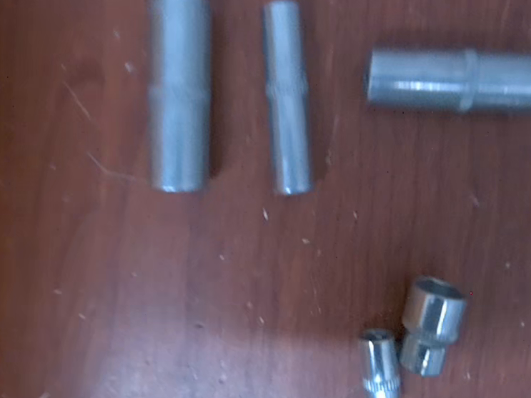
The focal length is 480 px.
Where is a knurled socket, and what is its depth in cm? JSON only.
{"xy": [434, 309], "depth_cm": 12.7}
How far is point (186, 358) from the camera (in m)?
0.147
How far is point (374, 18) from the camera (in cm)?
13.3
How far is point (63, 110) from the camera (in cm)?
13.9
